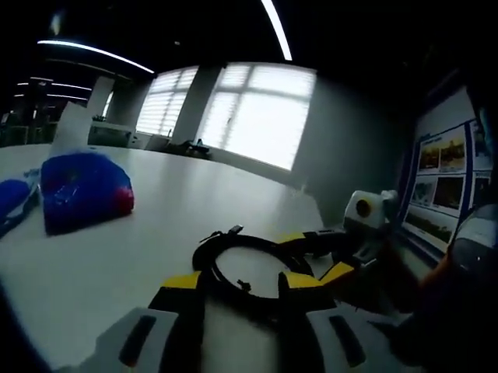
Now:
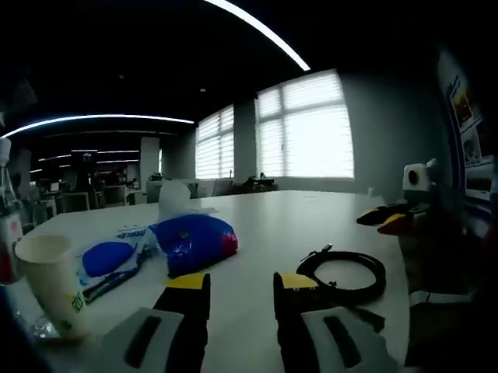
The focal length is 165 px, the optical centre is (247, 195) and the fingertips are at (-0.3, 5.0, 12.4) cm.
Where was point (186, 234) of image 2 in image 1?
[73, 177]
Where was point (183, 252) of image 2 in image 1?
[63, 199]
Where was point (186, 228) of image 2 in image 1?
[76, 169]
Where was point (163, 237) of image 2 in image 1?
[48, 176]
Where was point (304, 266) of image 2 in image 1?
[203, 250]
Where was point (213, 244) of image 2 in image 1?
[103, 197]
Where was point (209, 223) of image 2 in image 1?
[105, 168]
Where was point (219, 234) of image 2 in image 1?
[114, 185]
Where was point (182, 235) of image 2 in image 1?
[70, 177]
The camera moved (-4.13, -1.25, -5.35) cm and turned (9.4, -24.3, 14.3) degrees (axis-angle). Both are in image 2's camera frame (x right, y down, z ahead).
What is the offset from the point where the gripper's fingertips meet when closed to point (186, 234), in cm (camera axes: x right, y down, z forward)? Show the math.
In image 1: (73, 177)
Lens distortion: too large to triangulate
Estimated depth ≈ 23.3 cm
Right of the camera ≈ -9.2 cm
Down from the camera ≈ 6.0 cm
From the fingertips = (right, down, depth) - fingertips = (-9.2, 6.0, 23.3) - (-0.3, 5.0, 12.4) = (-8.9, 1.0, 10.9) cm
If I closed now, would that point be between the fingertips? no
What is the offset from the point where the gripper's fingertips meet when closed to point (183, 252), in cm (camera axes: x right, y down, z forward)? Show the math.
In image 1: (63, 199)
Lens distortion: too large to triangulate
Estimated depth ≈ 20.8 cm
Right of the camera ≈ -8.9 cm
Down from the camera ≈ 8.0 cm
From the fingertips = (right, down, depth) - fingertips = (-8.9, 8.0, 20.8) - (-0.3, 5.0, 12.4) = (-8.6, 3.0, 8.4) cm
If I closed now, would that point be between the fingertips? no
